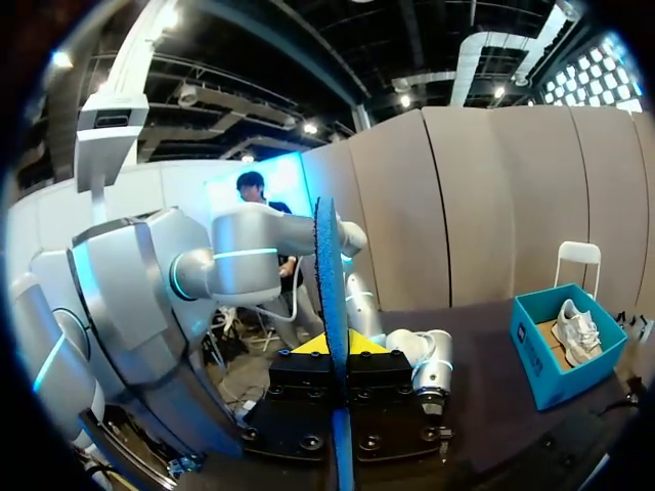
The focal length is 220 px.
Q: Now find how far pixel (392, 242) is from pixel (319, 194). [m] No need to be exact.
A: approximately 0.84 m
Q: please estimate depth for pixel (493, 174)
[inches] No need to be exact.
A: approximately 50 in
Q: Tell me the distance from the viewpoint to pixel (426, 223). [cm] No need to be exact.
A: approximately 154 cm
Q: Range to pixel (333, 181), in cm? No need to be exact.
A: approximately 200 cm
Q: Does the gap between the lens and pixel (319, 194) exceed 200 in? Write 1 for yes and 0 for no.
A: 0
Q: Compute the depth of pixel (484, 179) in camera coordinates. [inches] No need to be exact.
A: approximately 51 in
